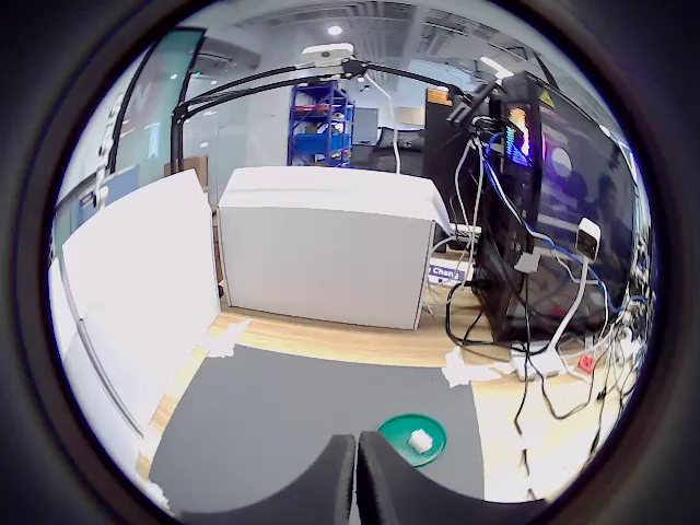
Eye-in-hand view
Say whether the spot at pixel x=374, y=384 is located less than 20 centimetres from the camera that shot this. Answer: no
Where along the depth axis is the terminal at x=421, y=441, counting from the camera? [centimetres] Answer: ~28.1 centimetres
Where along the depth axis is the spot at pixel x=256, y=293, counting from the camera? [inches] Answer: ~20.6 inches
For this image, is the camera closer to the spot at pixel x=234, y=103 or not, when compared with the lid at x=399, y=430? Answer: no
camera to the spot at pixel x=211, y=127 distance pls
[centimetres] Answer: ~299.6 centimetres
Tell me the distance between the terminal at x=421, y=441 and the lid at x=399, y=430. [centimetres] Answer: ~3.7 centimetres
